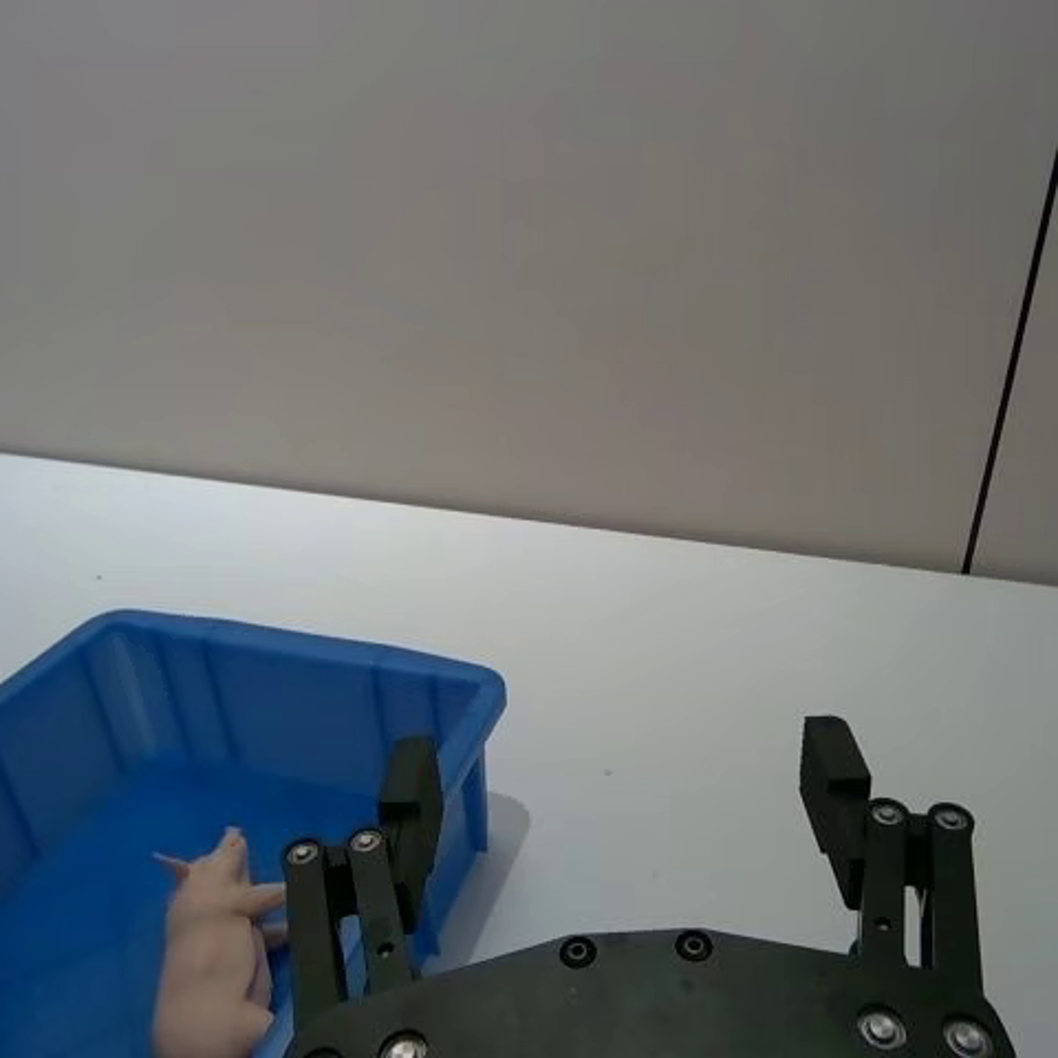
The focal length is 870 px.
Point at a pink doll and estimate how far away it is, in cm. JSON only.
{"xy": [217, 962], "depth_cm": 26.3}
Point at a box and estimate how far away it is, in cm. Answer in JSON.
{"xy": [225, 662], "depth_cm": 34.2}
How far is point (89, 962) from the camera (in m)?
0.291
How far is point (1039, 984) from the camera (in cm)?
29.0
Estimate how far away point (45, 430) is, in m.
0.651
